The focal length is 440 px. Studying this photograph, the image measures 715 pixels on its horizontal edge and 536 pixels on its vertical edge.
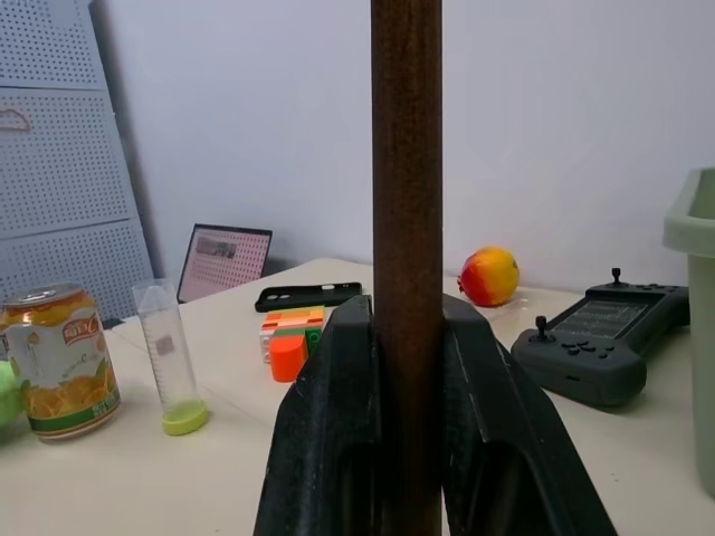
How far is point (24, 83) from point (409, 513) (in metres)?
1.458

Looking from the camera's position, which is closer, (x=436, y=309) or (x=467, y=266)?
(x=436, y=309)

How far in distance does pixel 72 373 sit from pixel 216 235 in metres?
0.690

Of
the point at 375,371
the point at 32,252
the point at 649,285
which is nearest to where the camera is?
the point at 375,371

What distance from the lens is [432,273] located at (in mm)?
72

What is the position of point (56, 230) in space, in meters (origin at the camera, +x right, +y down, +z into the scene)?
(-0.822, -0.109, 1.207)

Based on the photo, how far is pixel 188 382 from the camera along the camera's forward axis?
1.159 feet

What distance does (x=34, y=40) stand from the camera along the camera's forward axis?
1.131 meters

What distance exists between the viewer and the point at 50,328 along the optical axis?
1.080 feet

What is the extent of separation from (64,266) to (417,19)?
1427 mm

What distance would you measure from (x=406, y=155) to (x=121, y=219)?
1.444 m

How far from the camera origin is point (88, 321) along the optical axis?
1.156ft

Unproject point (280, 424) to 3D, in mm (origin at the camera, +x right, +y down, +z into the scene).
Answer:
(-10, 22, 63)

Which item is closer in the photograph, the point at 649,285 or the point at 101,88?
the point at 649,285

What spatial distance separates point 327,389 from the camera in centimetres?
6.3

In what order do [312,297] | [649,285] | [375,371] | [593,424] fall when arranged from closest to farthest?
1. [375,371]
2. [593,424]
3. [649,285]
4. [312,297]

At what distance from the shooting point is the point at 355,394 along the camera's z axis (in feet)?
0.202

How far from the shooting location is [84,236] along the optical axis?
125.6cm

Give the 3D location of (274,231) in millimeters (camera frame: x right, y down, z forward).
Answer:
(-164, -80, 922)

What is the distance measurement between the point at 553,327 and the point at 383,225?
0.378 m

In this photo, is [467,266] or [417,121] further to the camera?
[467,266]

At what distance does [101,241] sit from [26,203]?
206 millimetres

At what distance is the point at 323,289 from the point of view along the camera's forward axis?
64.6 centimetres
